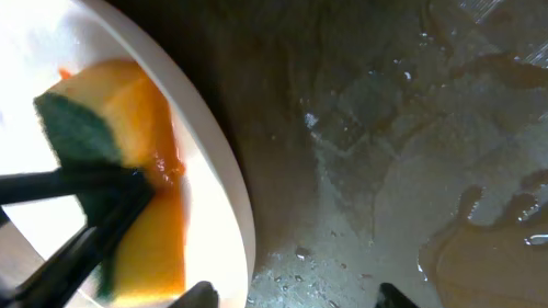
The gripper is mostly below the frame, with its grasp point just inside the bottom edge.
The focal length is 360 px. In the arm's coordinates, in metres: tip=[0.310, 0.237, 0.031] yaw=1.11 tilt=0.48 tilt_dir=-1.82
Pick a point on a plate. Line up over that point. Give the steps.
Plate: at (31, 26)
Where the gripper would land: (343, 220)
Offset right in the picture ≈ -0.142 m
Offset up in the picture ≈ 0.055 m
Picture right, in the arm's axes = (cos(yaw), sin(yaw)) = (cos(1.11), sin(1.11)) = (0.445, 0.896)
Picture up, in the arm's axes = (-sin(yaw), cos(yaw)) = (-0.896, 0.445)
Move = offset right * picture right + offset up * picture up = -0.142 * (0.445, 0.896) + 0.055 * (-0.896, 0.445) = (-0.112, -0.103) m
Goal = tip + move = (0.310, 0.237) + (-0.112, -0.103) = (0.198, 0.134) m
Distance to move = sqrt((-0.112)^2 + (-0.103)^2) = 0.152 m
Already lined up (within 0.02 m)? 0.152 >= 0.02, so no
